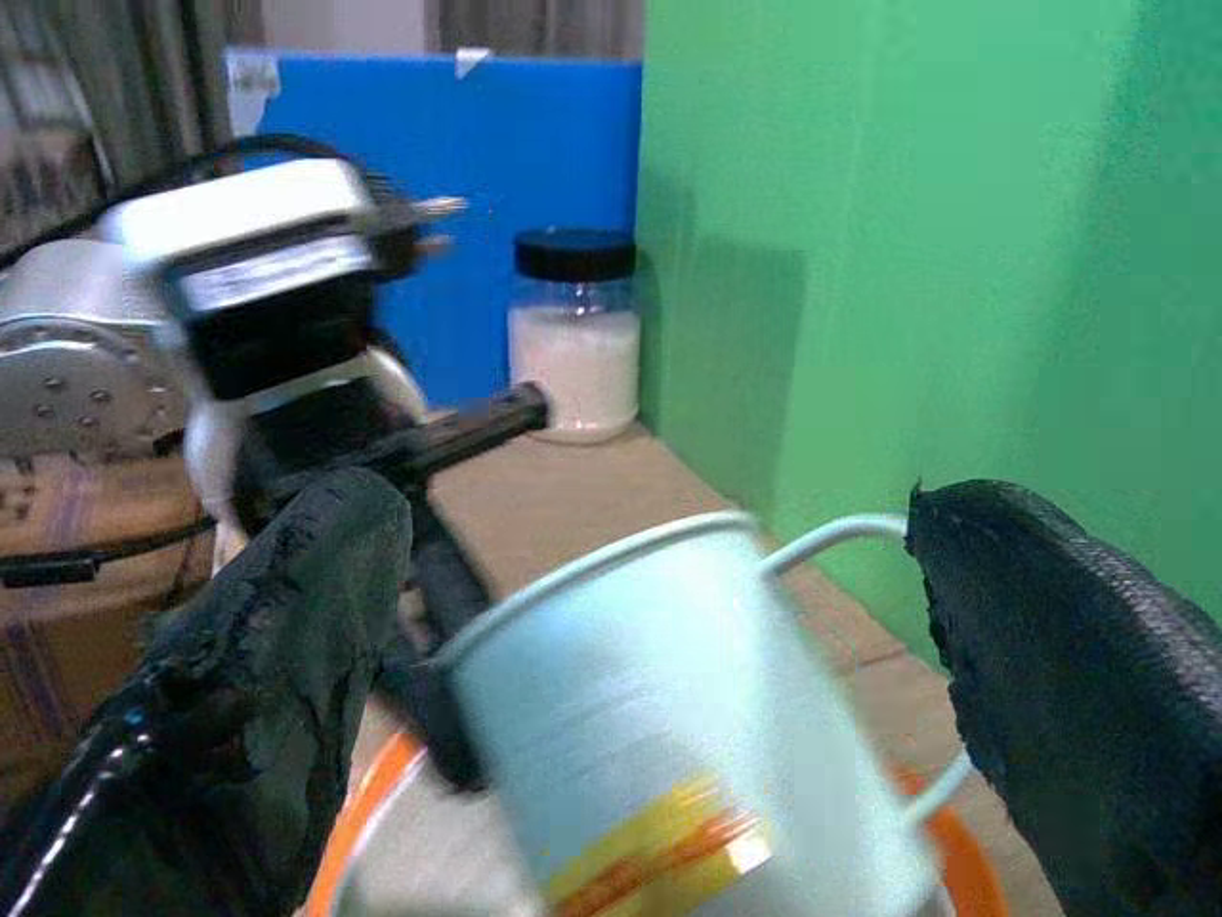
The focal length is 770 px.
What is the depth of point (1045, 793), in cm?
7.5
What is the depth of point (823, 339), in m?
0.431
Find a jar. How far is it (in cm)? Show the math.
Location: (575, 323)
Edges: (510, 336), (638, 336)
Span in pixels = 638 - 510 = 128 px
Actual span ≈ 10.4 cm
Depth = focal length * actual span / span in pixels = 770 * 10.4 / 128 = 62.6 cm
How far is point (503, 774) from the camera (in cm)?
15.9
